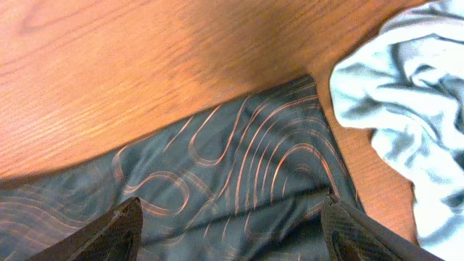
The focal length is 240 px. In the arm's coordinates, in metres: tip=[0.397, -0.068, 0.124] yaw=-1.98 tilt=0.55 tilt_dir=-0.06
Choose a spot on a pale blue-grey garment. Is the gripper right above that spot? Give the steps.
Pale blue-grey garment: pixel (396, 83)
Going straight down, the gripper lands at: (258, 178)
Gap right in the picture ≈ 0.113 m
Gap up in the picture ≈ 0.081 m
Picture right, in the arm's axes = (cos(yaw), sin(yaw)) = (cos(-1.98), sin(-1.98)) = (-0.398, -0.917)
Picture up, in the arm's axes = (-sin(yaw), cos(yaw)) = (0.917, -0.398)
Move = gap right · picture right + gap up · picture up = 0.113 · (-0.398, -0.917) + 0.081 · (0.917, -0.398) = (0.029, -0.136) m
Goal = tip + move = (0.397, -0.068) + (0.029, -0.136) = (0.426, -0.204) m
Length of the move = √(0.029² + (-0.136)²) = 0.139 m
Lined up (within 0.02 m)? 0.139 ≥ 0.02, so no
